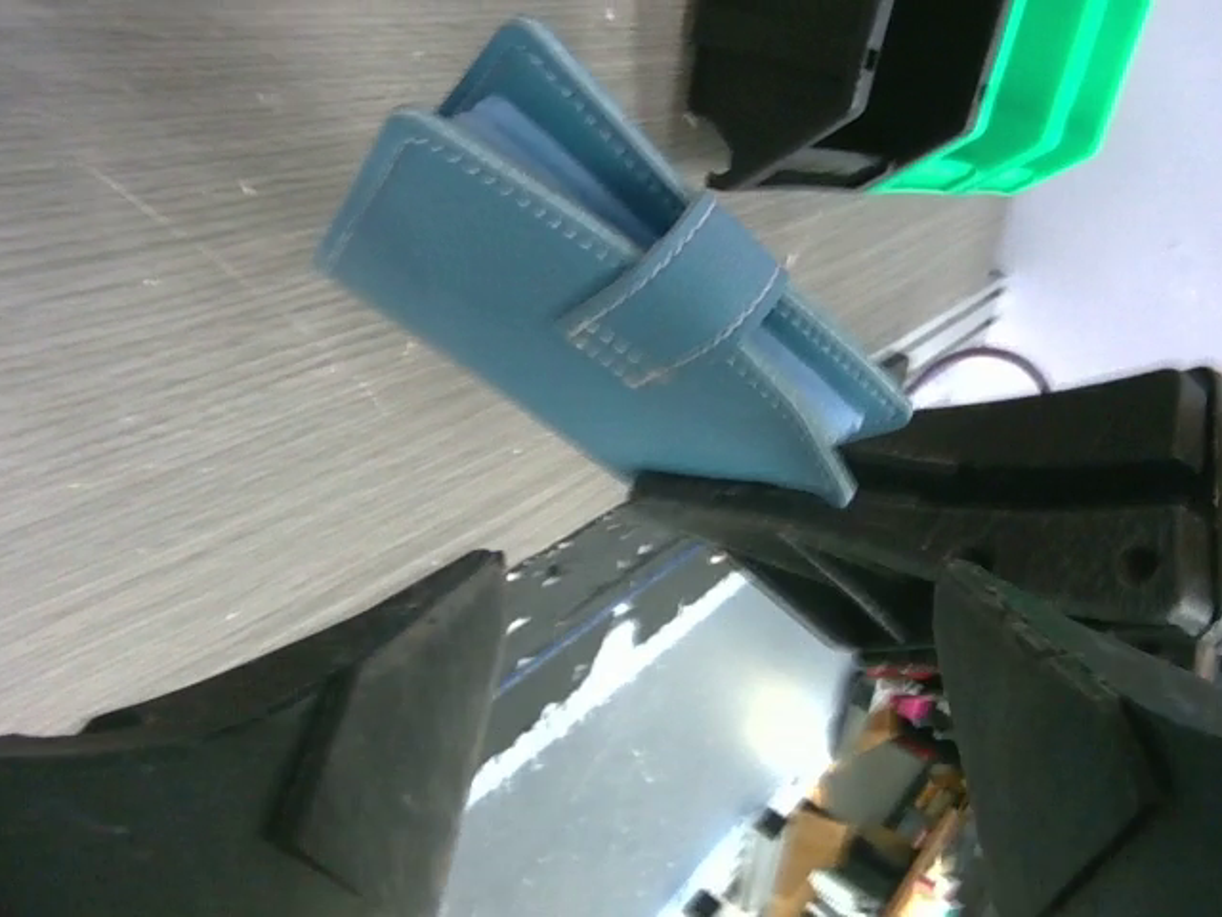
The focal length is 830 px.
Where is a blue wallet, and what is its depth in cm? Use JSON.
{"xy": [524, 237], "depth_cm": 13.5}
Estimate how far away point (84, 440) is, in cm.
20.1
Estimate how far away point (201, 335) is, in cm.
21.3
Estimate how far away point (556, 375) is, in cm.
16.9
